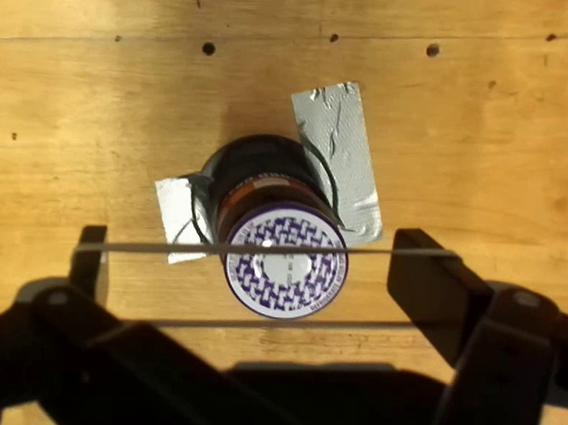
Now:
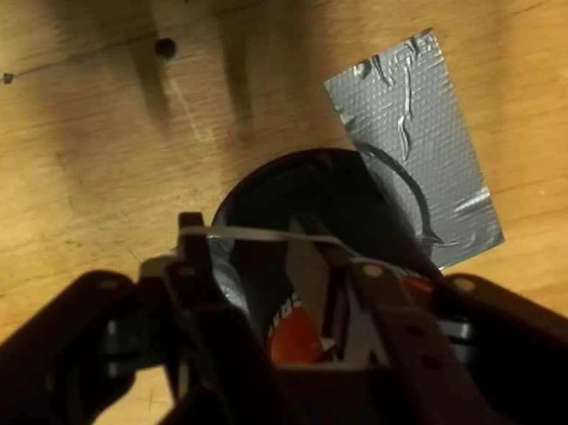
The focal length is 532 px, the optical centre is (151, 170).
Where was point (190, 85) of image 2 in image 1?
[216, 73]
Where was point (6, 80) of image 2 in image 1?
[116, 39]
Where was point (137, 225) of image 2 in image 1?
[158, 154]
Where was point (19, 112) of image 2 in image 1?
[116, 60]
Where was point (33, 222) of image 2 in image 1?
[96, 132]
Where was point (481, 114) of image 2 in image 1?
[378, 143]
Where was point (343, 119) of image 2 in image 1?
[297, 121]
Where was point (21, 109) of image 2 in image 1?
[117, 58]
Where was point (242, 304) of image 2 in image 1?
[207, 231]
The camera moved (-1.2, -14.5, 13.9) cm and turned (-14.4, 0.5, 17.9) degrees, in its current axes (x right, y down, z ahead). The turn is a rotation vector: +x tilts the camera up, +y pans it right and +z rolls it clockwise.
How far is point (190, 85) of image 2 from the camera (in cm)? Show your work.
Match in image 1: (216, 73)
Lens distortion: small
Corrected for the turn = (216, 73) rotated by (14.4, -0.5, -17.9) degrees = (159, -89)
Disparity in y = -89 - 85 = -174 px
Pixels from centre = -89 - 170 = -259 px
Depth = (focal length * move down - pixels from centre * move ahead) / disparity = (532 * (-14.5) - (-259) * 13.9) / (-174) = (-7714 - (-3600.1)) / (-174) = -4113.9 / (-174) = 23.6 cm
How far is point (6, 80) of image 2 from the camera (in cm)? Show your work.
Match in image 1: (116, 39)
Lens distortion: small
Corrected for the turn = (116, 39) rotated by (14.4, -0.5, -17.9) degrees = (43, -93)
Disparity in y = -93 - 80 = -173 px
Pixels from centre = -93 - 170 = -263 px
Depth = (focal length * move down - pixels from centre * move ahead) / disparity = (532 * (-14.5) - (-263) * 13.9) / (-173) = (-7714 - (-3655.7)) / (-173) = -4058.3 / (-173) = 23.5 cm
